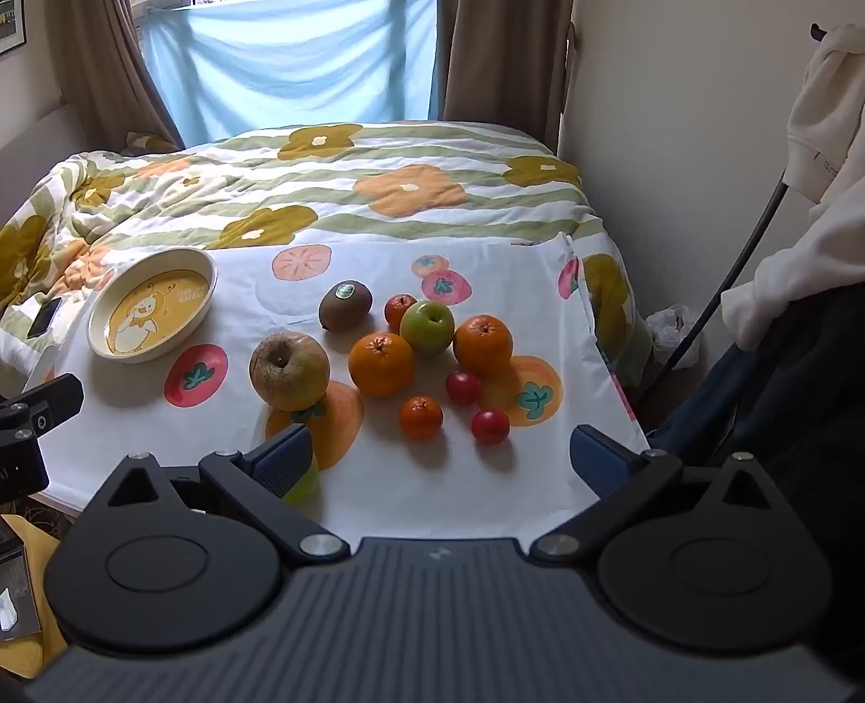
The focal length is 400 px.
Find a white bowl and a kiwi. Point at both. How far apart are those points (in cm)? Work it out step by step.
White bowl: pixel (178, 306), depth ~ 42.7 cm
Kiwi: pixel (346, 303), depth ~ 40.3 cm
Gap in the image plane ~ 23.0 cm
Depth gap = 42.7 - 40.3 = 2.4 cm
Straight-line distance = sqrt(gap in the image plane**2 + depth gap**2) = sqrt(23.0**2 + 2.4**2) = 23.1 cm
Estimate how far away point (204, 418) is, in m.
0.338
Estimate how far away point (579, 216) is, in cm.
88.3
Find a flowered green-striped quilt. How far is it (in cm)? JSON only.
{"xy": [406, 179], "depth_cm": 101.3}
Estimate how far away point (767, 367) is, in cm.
26.2
